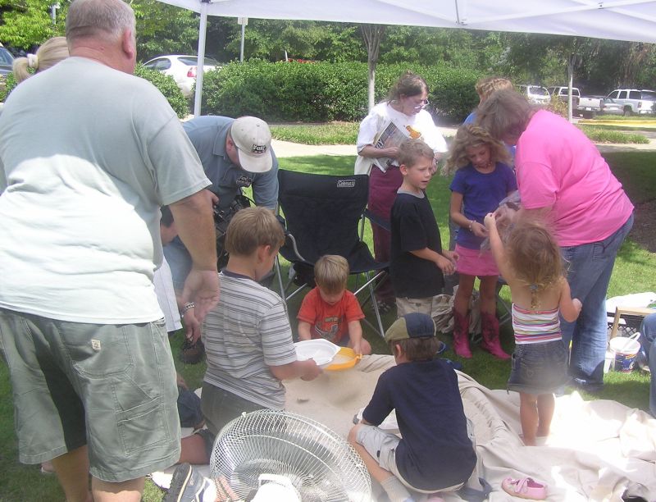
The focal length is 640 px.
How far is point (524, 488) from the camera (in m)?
2.71
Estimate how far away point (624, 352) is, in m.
3.99
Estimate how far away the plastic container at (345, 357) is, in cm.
377.7
